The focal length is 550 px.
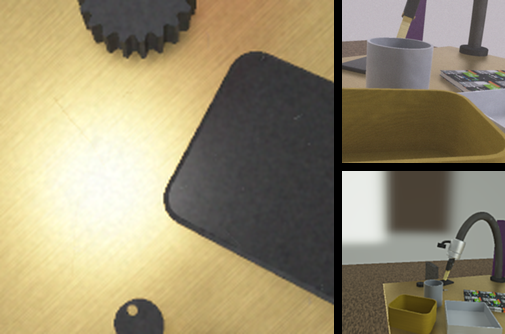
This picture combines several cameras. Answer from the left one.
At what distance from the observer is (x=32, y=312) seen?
209 mm

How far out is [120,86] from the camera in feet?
0.738

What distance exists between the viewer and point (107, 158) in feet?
0.721

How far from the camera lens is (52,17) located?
23.1cm

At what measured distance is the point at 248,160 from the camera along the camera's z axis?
0.211 meters

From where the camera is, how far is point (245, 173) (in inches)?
8.27
